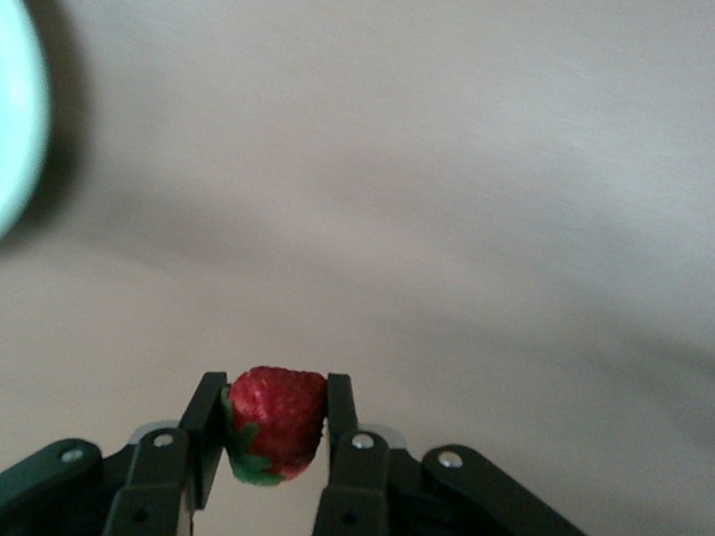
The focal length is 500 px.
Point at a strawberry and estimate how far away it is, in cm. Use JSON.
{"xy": [275, 420], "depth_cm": 13.1}
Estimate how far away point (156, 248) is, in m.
0.276
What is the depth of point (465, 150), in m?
0.255
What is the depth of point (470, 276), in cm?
27.4
